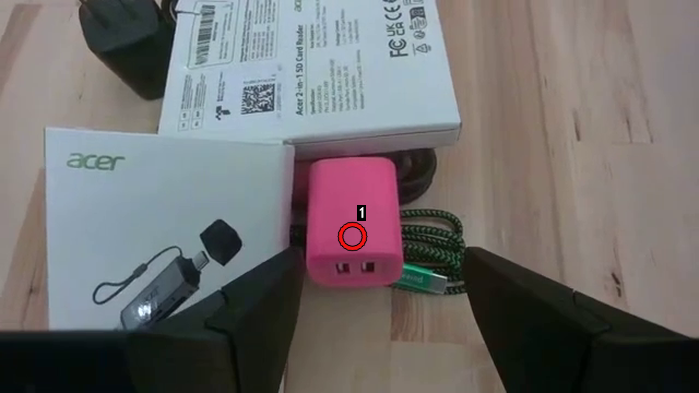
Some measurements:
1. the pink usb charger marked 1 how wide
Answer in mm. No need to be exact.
32
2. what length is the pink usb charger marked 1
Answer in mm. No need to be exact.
48
